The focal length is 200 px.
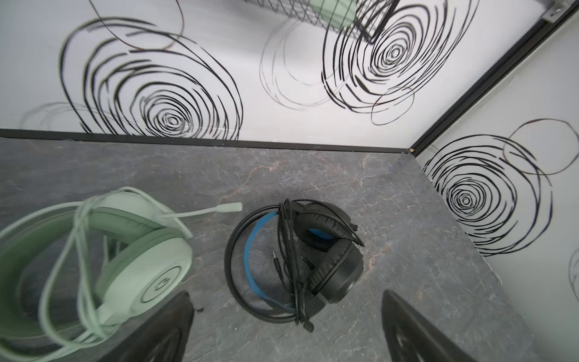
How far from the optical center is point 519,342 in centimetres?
41.6

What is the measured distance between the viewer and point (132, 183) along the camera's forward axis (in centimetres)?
36.6

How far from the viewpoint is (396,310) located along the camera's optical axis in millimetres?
76

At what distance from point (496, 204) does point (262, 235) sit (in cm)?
62.1

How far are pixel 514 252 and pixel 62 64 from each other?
1012 millimetres

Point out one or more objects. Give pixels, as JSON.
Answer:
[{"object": "black headphones", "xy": [297, 260]}, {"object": "green headphones", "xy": [109, 251]}]

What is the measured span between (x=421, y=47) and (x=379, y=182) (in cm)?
30.3

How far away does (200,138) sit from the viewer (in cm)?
48.9

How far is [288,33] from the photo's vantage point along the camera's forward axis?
369 mm

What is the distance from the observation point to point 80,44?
31.8 centimetres

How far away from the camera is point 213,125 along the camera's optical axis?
48.1 cm

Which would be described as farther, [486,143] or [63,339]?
[486,143]

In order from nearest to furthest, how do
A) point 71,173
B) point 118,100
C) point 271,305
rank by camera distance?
point 271,305 < point 71,173 < point 118,100

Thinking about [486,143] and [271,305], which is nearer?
[271,305]

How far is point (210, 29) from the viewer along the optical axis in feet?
1.118

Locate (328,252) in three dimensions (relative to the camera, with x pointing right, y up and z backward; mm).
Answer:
(62, -96, -304)

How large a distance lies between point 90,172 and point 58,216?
0.112 metres

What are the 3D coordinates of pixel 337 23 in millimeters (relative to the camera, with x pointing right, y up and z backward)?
(48, 144, -194)
